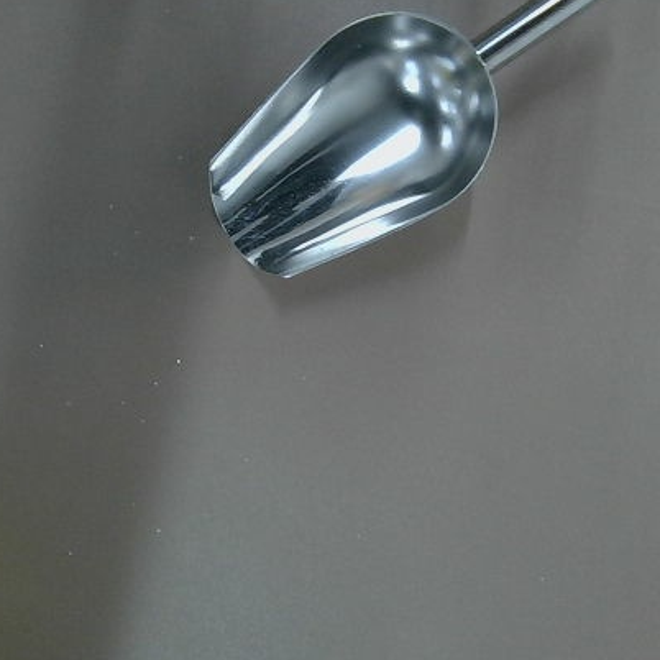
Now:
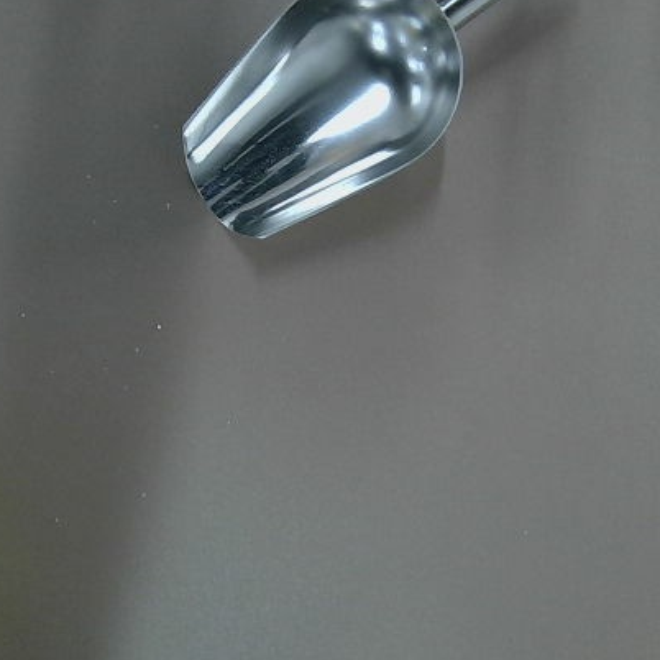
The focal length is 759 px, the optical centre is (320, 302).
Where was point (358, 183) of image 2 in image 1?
[386, 225]
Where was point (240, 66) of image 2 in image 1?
[270, 101]
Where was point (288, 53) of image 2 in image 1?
[319, 90]
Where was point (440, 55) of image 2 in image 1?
[474, 97]
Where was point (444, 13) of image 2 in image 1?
[479, 57]
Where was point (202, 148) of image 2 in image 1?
[229, 183]
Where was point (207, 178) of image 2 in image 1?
[232, 212]
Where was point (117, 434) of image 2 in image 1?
[133, 469]
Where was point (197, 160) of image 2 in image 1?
[223, 195]
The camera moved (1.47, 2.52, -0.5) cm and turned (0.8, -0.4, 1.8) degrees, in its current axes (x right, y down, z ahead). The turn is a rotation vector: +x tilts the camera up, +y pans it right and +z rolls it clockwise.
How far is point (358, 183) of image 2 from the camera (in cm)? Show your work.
Match in image 1: (386, 225)
Lens distortion: small
Corrected for the turn = (386, 225) rotated by (-0.8, 0.4, -1.8) degrees = (389, 234)
Shift in y = 234 - 183 = 51 px
Pixels from centre = 234 - 302 = -68 px
Depth = (focal length * move down - pixels from centre * move ahead) / shift = (759 * 2.52 - (-68) * (-0.5)) / 51 = (1912.68 - 34) / 51 = 1878.68 / 51 = 36.8 cm
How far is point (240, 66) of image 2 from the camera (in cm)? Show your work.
Match in image 1: (270, 101)
Lens distortion: small
Corrected for the turn = (270, 101) rotated by (-0.8, 0.4, -1.8) degrees = (269, 114)
Shift in y = 114 - 66 = 48 px
Pixels from centre = 114 - 302 = -188 px
Depth = (focal length * move down - pixels from centre * move ahead) / shift = (759 * 2.52 - (-188) * (-0.5)) / 48 = (1912.68 - 94) / 48 = 1818.68 / 48 = 37.9 cm
